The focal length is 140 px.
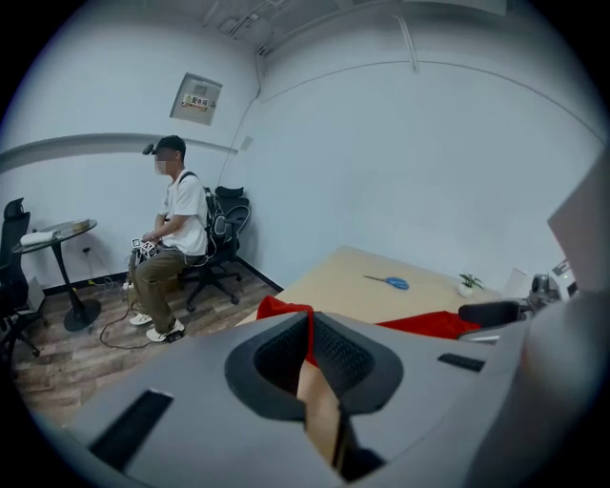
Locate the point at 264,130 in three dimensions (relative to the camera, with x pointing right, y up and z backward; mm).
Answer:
(-466, 1228, -1290)

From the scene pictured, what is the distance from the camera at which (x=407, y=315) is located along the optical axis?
0.279 metres

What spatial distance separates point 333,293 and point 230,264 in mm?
1800

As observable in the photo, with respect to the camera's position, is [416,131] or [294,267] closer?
[416,131]

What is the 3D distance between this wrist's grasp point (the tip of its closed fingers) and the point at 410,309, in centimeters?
33.6

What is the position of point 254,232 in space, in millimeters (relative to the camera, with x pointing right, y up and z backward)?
(-600, 127, -1585)

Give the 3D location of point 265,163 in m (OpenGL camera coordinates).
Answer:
(-0.432, 0.819, -1.336)

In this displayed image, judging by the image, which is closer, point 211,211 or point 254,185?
point 211,211

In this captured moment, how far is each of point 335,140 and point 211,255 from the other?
1239 millimetres

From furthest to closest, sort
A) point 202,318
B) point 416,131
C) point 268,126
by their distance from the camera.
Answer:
point 268,126
point 202,318
point 416,131

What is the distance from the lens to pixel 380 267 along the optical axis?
0.551 meters

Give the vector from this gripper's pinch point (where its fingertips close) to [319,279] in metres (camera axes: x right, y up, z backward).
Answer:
(0.026, -0.048, -0.278)

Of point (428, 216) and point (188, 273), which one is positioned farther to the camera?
point (188, 273)

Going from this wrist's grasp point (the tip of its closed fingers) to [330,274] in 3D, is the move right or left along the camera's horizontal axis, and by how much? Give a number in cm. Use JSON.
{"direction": "right", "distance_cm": 6.0}

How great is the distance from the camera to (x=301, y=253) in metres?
1.222

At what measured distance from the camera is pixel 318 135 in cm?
95.7

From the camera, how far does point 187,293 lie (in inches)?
42.55

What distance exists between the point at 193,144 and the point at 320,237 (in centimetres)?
162.4

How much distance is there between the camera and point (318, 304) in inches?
11.40

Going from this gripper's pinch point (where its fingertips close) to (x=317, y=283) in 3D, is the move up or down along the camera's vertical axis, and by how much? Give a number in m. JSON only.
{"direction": "down", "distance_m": 0.053}

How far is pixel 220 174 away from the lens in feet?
4.805

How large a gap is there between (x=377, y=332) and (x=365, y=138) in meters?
1.062

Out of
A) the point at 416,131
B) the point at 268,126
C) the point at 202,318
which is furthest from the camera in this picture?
the point at 268,126

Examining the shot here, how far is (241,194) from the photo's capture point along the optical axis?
1.543m

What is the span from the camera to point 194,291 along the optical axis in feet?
3.384

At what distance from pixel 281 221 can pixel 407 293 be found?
1.138 meters

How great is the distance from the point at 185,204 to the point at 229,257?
568mm
